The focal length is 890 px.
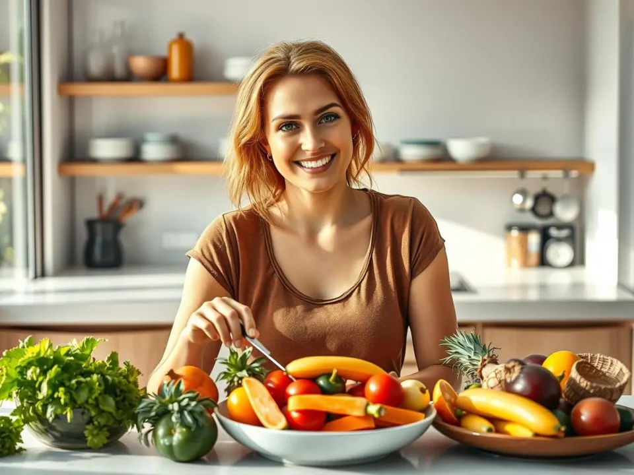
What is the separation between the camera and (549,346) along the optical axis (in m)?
3.11

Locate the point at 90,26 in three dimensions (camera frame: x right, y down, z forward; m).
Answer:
(-1.00, -0.93, 3.91)

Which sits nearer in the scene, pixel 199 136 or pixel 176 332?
pixel 176 332

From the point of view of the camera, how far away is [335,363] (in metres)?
1.31

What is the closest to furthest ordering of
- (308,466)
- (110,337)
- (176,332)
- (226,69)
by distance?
(308,466) → (176,332) → (110,337) → (226,69)

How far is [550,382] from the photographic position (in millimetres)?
1264

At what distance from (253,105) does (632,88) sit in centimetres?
193

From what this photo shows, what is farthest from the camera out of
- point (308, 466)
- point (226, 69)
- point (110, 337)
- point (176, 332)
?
point (226, 69)

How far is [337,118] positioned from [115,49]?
219 centimetres

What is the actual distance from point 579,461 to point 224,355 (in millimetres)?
2000

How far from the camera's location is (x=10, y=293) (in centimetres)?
328

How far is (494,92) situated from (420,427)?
2838mm

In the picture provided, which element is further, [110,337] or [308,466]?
[110,337]

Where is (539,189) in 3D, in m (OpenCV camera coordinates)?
(0.97, -0.21, 3.90)

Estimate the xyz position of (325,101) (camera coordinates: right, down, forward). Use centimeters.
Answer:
(2, -29, 189)

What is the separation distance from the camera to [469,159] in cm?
372

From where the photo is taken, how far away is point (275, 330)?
6.26 ft

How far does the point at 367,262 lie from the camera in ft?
6.46

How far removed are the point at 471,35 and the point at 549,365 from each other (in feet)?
8.89

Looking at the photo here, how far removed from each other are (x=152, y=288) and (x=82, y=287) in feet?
0.92

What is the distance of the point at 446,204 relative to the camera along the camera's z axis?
391 centimetres

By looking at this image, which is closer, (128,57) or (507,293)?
(507,293)

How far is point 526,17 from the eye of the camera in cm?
385
